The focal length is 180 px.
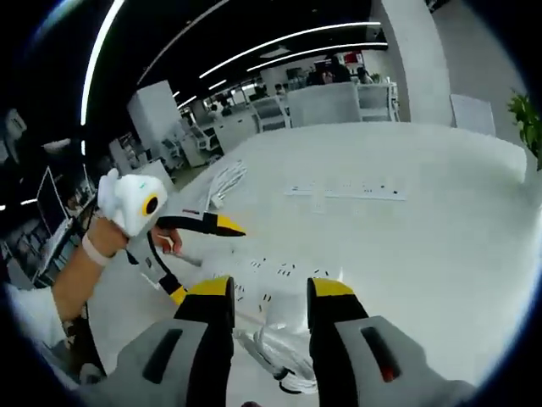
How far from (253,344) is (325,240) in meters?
0.186

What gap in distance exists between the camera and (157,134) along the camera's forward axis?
368.9 centimetres

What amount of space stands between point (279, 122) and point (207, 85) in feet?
11.568

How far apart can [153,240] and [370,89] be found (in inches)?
85.88

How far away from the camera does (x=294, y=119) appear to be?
108.3cm

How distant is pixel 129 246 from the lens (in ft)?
0.486

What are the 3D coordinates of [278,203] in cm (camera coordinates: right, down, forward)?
(1.5, 0.3, 38.5)

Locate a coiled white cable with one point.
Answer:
[222,178]

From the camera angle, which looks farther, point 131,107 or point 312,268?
point 131,107

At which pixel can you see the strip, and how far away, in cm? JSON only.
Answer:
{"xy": [271, 274], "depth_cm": 24.9}

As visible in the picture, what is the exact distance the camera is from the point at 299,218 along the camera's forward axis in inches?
12.96

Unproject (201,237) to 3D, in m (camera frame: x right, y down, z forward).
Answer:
(-0.151, 0.077, 0.367)

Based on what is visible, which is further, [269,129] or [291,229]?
[269,129]

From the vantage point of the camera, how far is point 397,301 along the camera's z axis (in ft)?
0.497

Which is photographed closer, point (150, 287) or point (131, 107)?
point (150, 287)

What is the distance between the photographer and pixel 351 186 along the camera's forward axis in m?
0.357

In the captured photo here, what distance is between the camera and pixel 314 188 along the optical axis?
0.392 metres

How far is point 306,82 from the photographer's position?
3901 millimetres

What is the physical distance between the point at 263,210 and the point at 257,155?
370 millimetres
